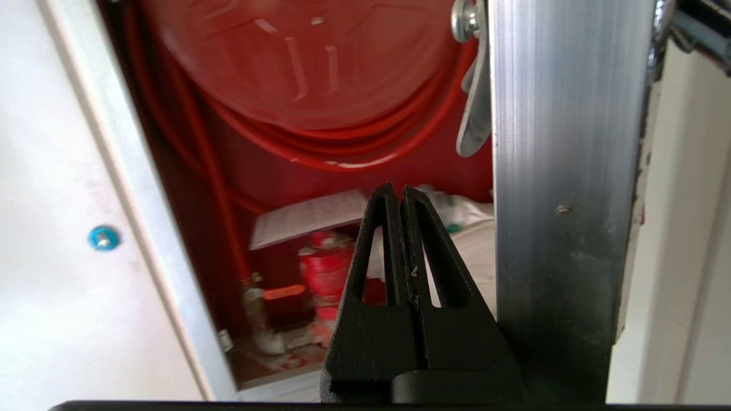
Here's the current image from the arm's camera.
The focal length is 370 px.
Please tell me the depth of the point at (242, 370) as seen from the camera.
The camera sees the point at (242, 370) at a depth of 683 mm.
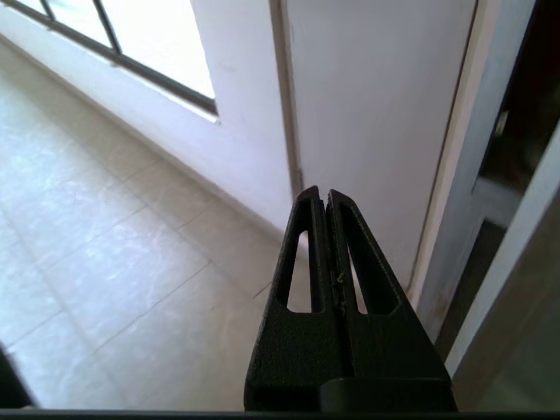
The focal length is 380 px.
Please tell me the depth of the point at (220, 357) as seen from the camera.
The camera sees the point at (220, 357) at a depth of 1467 mm.
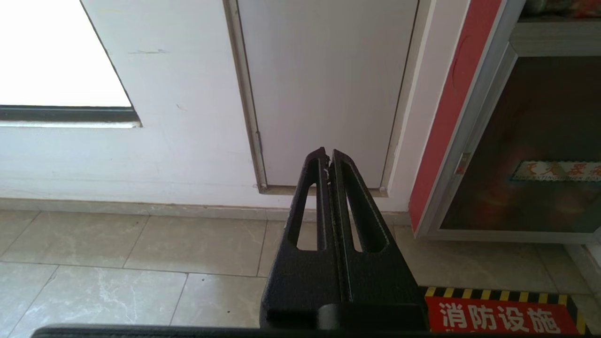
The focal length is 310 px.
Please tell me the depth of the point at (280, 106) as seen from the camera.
The camera sees the point at (280, 106) at a depth of 1083 mm.
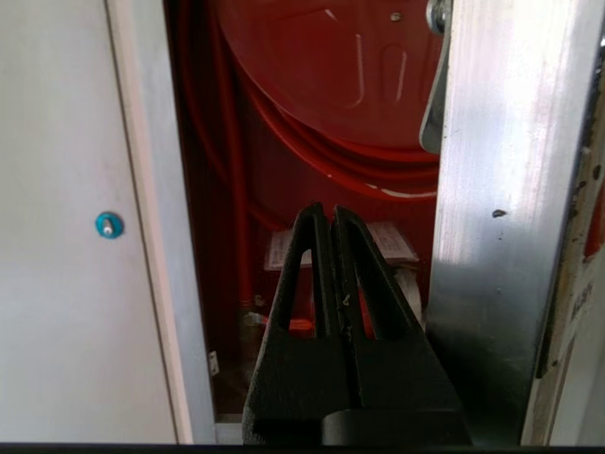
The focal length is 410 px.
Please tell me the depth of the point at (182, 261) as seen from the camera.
The camera sees the point at (182, 261) at a depth of 518 mm.
